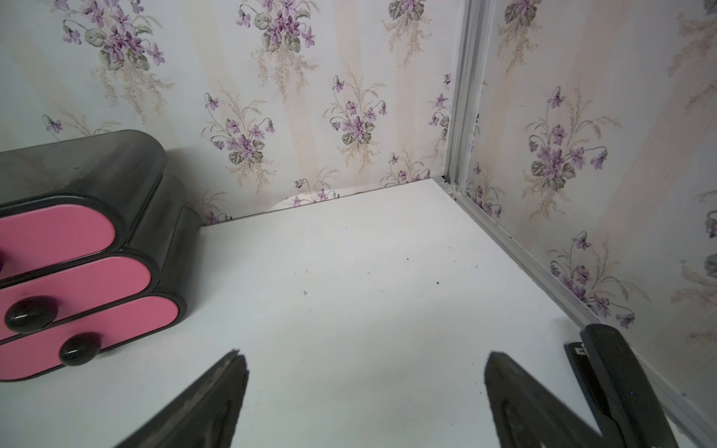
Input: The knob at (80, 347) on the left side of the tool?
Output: Yes.
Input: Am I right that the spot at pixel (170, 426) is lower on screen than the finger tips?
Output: Yes.
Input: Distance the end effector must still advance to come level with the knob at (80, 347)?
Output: 11.6 cm from the fingertips.
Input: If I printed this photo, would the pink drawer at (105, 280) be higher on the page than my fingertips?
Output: Yes.
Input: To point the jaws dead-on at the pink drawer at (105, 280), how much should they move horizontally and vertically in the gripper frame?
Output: You'd move 26.2 cm to the left and 7.6 cm down.
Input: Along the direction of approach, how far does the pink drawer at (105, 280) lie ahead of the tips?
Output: About 13.9 cm along the axis.
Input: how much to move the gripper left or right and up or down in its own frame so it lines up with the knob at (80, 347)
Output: The in-plane displacement from the gripper axis to the knob at (80, 347) amounts to 29.6 cm to the left and 14.0 cm down.
